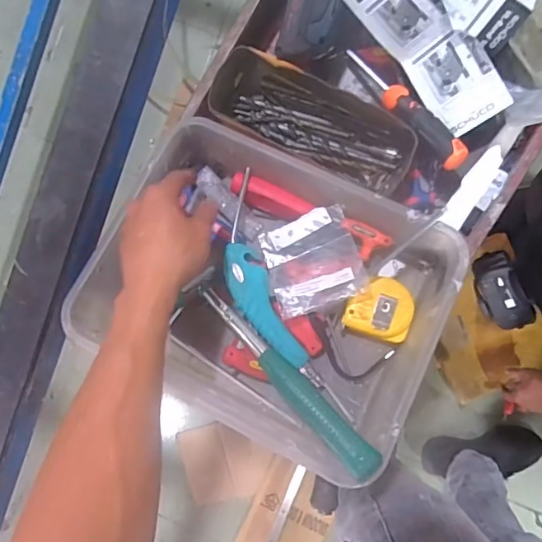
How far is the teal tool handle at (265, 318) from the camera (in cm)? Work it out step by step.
Edges: (234, 242), (296, 368)
Physical span ≈ 15.0 cm
Span in the image = sqrt((296 - 234)^2 + (368 - 242)^2) = 140 px
Focal length ≈ 500 px
Distance = focal length * physical span / span in the image = 500 * 15.0 / 140 = 53.6 cm
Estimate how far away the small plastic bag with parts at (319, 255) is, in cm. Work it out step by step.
Edges: (269, 283), (357, 246)
Physical span ≈ 10.3 cm
Span in the image = sqrt((357 - 269)^2 + (283 - 246)^2) = 95 px
Distance = focal length * physical span / span in the image = 500 * 10.3 / 95 = 54.2 cm
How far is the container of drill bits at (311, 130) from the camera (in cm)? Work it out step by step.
Edges: (216, 74), (409, 166)
Physical span ≈ 24.1 cm
Span in the image = sqrt((409 - 216)^2 + (166 - 74)^2) = 214 px
Distance = focal length * physical span / span in the image = 500 * 24.1 / 214 = 56.3 cm
